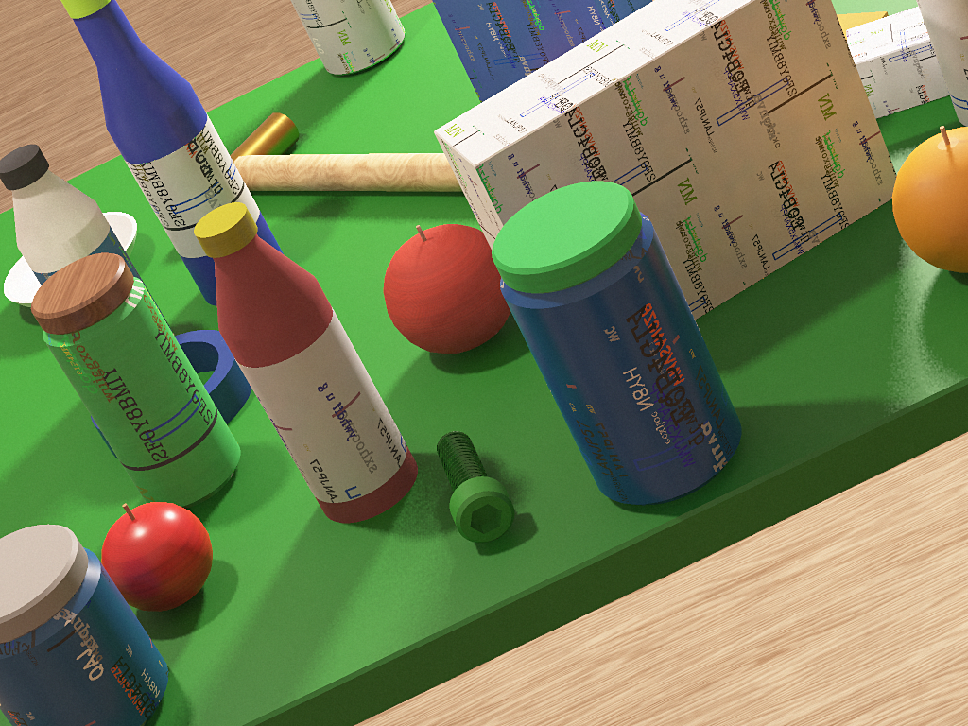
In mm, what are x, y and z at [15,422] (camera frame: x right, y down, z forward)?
(-304, 38, 1536)

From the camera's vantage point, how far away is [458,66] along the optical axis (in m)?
1.696

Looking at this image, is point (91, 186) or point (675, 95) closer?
point (675, 95)

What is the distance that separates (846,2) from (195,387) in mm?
507

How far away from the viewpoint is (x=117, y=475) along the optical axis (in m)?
1.426

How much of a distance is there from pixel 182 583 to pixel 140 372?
127 mm

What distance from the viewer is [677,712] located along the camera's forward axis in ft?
7.988

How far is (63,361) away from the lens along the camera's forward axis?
1309 millimetres

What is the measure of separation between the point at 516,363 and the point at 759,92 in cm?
21.0

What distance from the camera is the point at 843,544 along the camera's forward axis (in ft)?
8.336

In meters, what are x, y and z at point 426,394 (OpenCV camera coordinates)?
(-0.033, 0.018, 1.356)

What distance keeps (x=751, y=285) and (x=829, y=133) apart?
0.093 metres

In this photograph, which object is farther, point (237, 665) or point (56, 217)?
point (56, 217)

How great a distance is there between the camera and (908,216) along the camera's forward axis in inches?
47.47

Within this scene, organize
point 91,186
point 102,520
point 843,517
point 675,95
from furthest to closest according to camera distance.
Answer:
point 843,517, point 91,186, point 102,520, point 675,95

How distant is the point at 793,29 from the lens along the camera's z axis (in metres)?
1.255

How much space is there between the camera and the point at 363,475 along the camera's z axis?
126.4 cm

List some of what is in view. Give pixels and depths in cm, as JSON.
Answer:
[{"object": "jar", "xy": [135, 381], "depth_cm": 131.0}]
